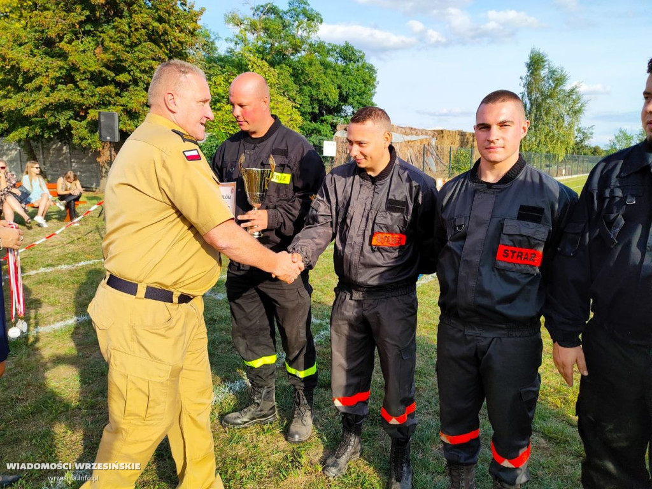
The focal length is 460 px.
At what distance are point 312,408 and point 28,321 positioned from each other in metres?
4.15

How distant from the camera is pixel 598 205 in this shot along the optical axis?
7.36 feet

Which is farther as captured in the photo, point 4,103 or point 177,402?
point 4,103

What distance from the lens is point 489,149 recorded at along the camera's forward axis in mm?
2473

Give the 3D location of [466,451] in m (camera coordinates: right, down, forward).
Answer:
(0.83, 1.22, 2.70)

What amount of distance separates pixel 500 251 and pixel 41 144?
3131cm

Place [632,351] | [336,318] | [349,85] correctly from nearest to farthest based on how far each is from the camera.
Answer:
[632,351], [336,318], [349,85]

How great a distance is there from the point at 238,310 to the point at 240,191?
964 mm

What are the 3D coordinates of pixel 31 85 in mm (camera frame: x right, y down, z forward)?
(-13871, -7483, 21594)

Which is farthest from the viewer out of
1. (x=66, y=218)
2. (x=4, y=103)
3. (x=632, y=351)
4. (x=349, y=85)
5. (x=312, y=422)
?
(x=349, y=85)

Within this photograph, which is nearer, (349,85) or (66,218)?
(66,218)

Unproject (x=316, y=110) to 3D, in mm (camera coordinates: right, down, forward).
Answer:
(-821, -11913, 40750)

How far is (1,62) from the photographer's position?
2161 centimetres

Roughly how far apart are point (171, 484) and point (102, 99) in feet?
77.5

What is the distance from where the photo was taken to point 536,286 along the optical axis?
7.89ft

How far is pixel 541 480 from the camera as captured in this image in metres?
3.07

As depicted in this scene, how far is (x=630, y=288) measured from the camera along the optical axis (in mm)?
2082

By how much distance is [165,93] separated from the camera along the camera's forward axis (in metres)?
2.47

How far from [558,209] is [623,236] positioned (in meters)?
0.34

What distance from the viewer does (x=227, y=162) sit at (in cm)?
378

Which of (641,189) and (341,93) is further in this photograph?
(341,93)

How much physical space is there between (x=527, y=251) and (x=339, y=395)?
157 centimetres

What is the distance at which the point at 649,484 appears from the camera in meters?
2.22
